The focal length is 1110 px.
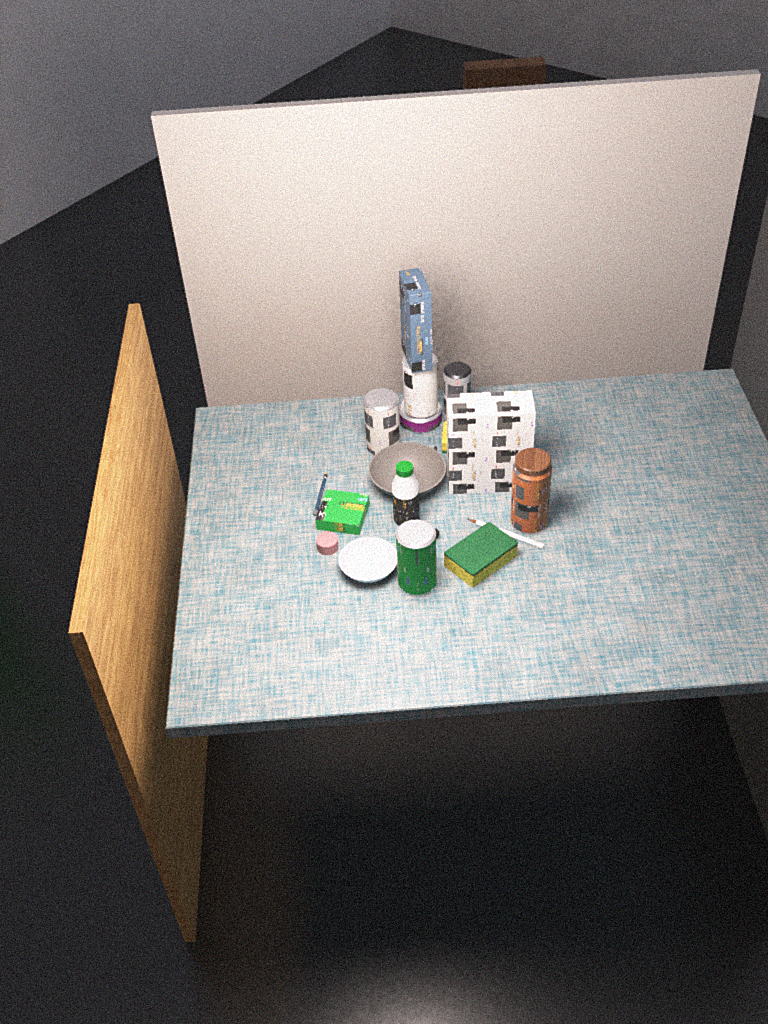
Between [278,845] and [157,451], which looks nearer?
[157,451]

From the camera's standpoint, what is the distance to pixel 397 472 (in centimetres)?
190.0

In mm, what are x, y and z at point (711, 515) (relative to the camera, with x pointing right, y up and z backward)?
(585, -6, -1981)

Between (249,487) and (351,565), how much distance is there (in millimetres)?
292

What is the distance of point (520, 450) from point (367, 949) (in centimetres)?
101.4

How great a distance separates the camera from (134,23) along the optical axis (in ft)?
13.90

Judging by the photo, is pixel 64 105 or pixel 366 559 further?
pixel 64 105

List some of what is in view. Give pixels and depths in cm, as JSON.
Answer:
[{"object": "sponge", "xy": [480, 554], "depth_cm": 188.9}, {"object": "cap", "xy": [327, 543], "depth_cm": 194.3}]

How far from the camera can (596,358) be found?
2.50 metres

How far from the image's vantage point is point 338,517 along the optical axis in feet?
6.50

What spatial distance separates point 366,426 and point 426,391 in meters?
0.13

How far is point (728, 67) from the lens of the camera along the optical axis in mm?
4586

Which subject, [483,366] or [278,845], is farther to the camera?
[483,366]

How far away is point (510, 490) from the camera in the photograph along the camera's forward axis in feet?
6.71

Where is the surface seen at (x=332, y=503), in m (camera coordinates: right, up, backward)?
(-0.093, 0.015, -2.008)

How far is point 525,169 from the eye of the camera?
216.9cm

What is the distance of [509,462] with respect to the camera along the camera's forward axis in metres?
2.00

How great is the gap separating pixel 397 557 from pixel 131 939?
3.257ft
